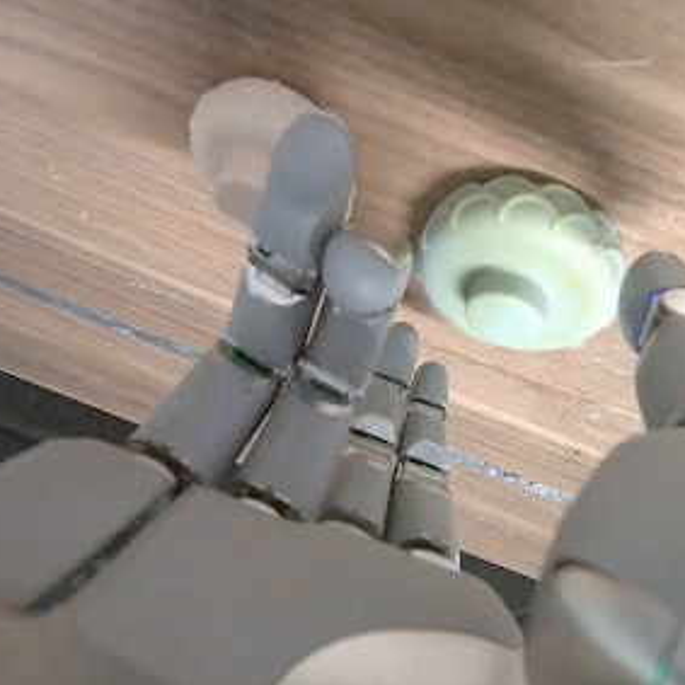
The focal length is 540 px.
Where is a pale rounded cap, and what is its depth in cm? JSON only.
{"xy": [519, 245], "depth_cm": 14.5}
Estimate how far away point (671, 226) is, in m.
0.147
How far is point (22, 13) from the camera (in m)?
0.157
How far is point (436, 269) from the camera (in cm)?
16.3
